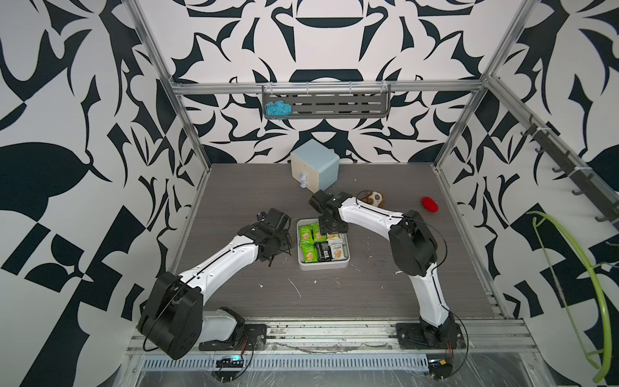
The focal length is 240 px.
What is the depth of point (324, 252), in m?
0.898
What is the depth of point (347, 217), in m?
0.683
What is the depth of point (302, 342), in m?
0.745
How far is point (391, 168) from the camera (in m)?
1.245
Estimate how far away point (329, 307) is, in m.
0.812
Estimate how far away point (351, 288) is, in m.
0.856
